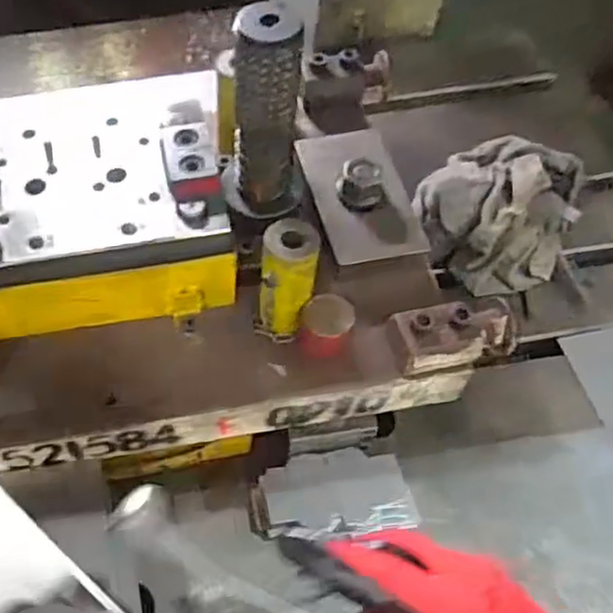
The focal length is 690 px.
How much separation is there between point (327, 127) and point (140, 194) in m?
0.267

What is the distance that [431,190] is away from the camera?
0.813 meters

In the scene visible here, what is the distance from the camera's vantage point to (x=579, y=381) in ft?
2.390

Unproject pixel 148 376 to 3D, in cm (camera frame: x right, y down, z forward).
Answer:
(-12.9, 5.7, 54.9)

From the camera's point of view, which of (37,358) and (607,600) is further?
(607,600)

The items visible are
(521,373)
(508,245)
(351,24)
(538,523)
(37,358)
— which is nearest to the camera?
(37,358)

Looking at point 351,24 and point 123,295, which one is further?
point 351,24

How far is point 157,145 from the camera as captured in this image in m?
0.565

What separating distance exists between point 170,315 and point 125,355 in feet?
0.165

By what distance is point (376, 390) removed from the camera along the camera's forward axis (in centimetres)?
56.8

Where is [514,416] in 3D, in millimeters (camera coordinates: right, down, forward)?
(198, 110, 708)

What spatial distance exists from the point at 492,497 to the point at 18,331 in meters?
0.443

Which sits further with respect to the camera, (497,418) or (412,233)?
(497,418)

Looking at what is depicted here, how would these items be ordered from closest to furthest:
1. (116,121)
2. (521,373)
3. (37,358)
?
(37,358) < (116,121) < (521,373)

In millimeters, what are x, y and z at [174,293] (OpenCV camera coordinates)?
(-107, -10, 553)

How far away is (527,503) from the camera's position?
2.154ft

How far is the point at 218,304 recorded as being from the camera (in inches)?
22.71

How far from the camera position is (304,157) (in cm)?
67.1

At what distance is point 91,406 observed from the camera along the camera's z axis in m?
0.529

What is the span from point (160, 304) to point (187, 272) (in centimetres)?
3.6

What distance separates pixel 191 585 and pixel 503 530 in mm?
283

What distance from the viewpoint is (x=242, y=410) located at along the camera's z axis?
544mm

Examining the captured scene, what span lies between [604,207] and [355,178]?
0.408m
